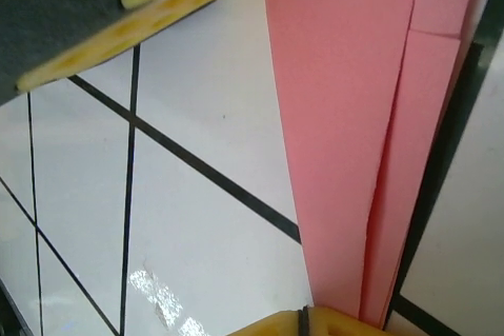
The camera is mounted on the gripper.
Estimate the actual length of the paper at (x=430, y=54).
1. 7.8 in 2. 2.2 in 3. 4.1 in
2
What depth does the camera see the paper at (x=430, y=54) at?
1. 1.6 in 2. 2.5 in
2
